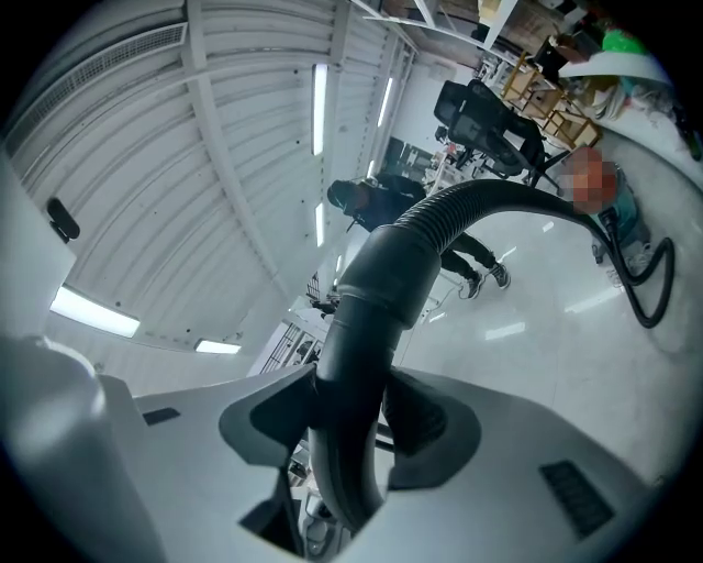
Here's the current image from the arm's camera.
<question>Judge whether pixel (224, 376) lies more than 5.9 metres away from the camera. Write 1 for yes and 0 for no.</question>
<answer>0</answer>
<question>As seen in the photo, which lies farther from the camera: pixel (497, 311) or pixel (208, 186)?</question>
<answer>pixel (208, 186)</answer>
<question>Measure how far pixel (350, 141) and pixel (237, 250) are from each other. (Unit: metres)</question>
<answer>3.45 metres</answer>
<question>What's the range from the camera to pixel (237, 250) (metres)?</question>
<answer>2.17 metres</answer>
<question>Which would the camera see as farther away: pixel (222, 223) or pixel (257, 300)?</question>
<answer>pixel (257, 300)</answer>
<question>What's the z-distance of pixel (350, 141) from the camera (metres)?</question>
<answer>3.17 metres</answer>
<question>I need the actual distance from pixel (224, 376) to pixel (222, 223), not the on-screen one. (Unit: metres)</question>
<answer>3.41 metres</answer>
